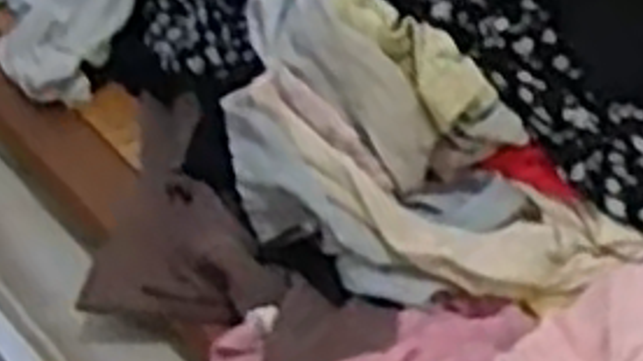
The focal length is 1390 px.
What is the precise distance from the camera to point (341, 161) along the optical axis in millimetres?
787

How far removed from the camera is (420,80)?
0.773m

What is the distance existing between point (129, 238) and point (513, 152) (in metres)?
0.248

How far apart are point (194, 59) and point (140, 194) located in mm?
105

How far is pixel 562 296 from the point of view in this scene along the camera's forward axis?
0.781 metres

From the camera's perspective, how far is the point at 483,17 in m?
0.787

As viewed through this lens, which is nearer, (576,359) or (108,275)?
(576,359)

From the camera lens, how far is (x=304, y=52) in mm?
820

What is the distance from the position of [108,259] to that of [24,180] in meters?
0.170

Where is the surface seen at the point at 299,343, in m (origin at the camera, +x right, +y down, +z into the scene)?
(-0.012, 0.089, 0.764)

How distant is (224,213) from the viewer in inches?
33.52

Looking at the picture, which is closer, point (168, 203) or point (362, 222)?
point (362, 222)

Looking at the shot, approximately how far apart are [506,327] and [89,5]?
0.390 m

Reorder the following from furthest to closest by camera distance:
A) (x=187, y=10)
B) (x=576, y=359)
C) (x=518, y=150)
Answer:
(x=187, y=10), (x=518, y=150), (x=576, y=359)

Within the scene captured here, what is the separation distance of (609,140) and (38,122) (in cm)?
42.3

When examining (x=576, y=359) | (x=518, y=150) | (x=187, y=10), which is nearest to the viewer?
(x=576, y=359)

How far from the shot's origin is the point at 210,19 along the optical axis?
0.957 meters

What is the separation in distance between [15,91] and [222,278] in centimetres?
27.4

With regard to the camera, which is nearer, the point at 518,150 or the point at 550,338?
the point at 550,338

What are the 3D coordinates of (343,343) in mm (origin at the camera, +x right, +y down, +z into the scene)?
(12, 88, 750)

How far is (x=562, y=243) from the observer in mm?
775

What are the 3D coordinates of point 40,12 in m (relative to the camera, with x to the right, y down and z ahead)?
(-0.200, -0.119, 0.995)

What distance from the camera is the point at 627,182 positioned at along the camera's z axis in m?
0.778
